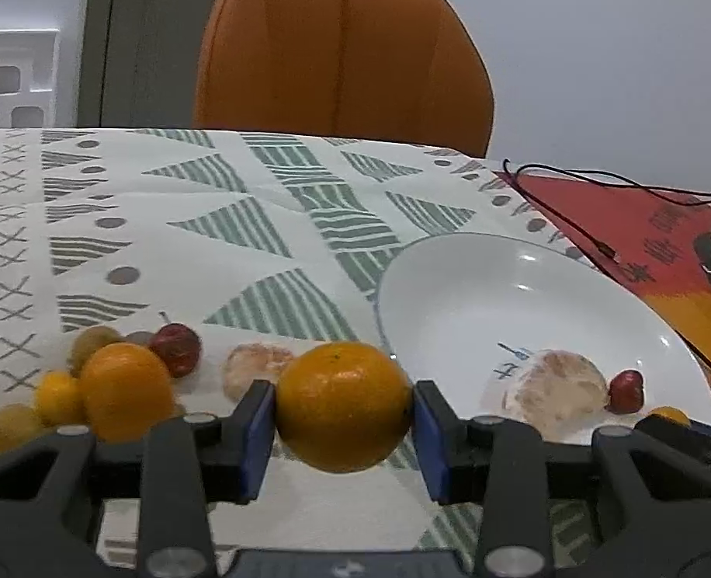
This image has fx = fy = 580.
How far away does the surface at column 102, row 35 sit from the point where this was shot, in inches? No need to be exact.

Looks like 55 in.

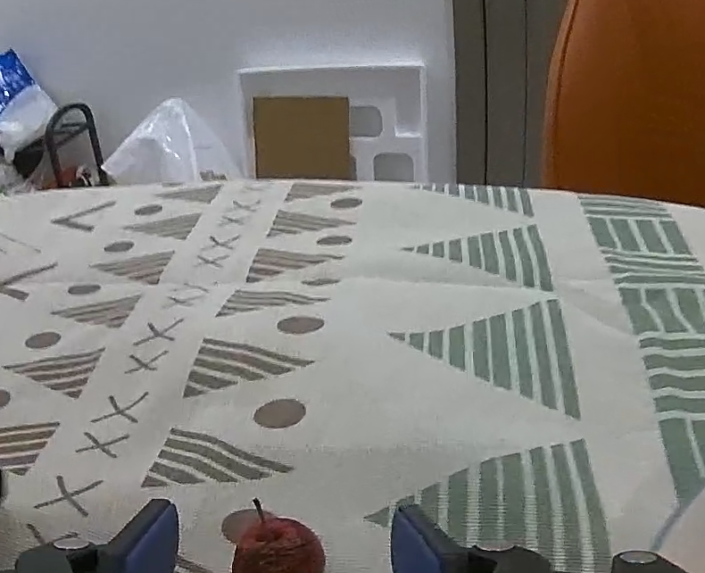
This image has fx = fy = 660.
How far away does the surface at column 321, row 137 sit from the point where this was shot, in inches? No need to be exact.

Looks like 64 in.

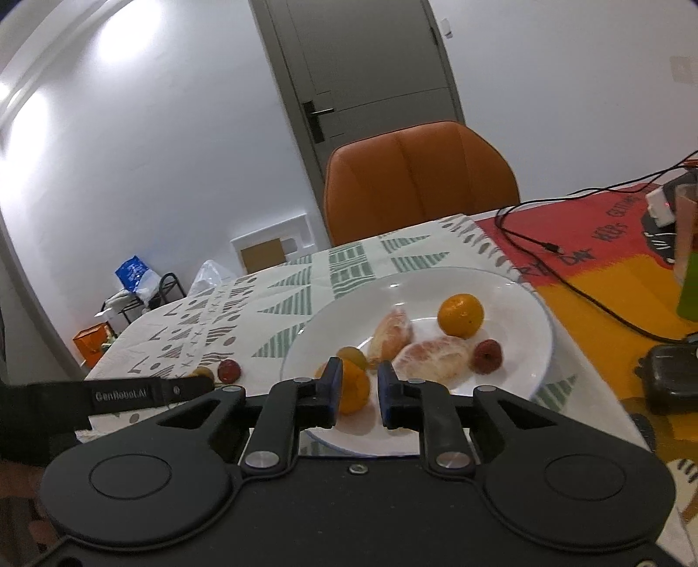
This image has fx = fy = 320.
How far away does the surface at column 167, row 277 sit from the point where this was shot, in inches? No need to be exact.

Looks like 71 in.

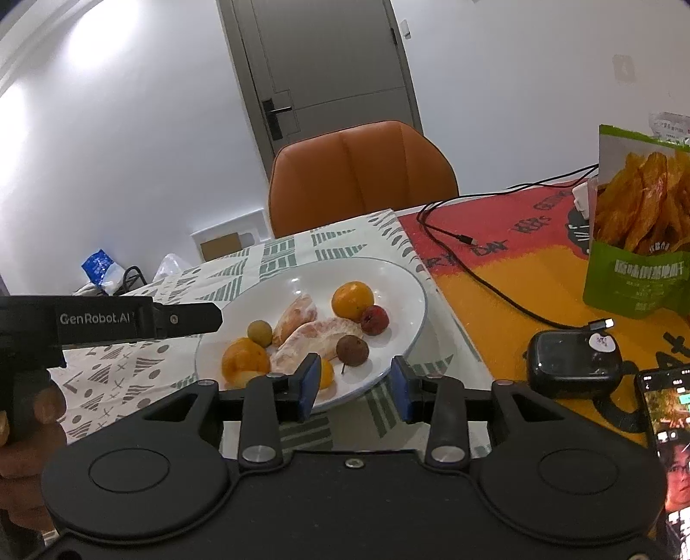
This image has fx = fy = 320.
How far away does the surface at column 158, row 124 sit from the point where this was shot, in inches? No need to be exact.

Looks like 55 in.

